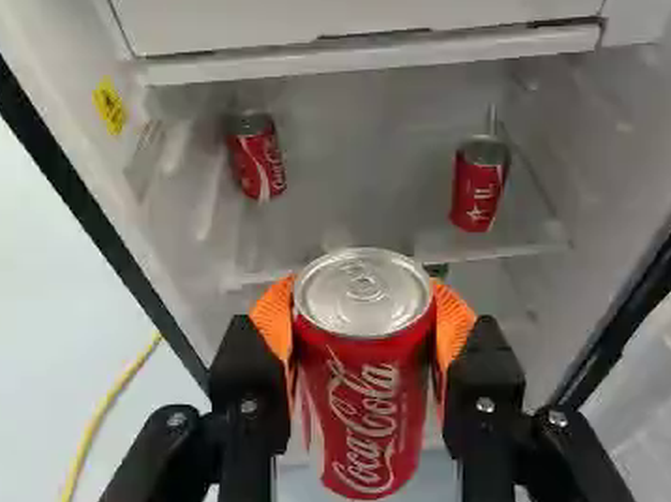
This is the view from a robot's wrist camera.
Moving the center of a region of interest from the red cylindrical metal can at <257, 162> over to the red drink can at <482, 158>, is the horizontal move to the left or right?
Right
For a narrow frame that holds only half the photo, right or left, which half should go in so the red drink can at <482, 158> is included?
Right
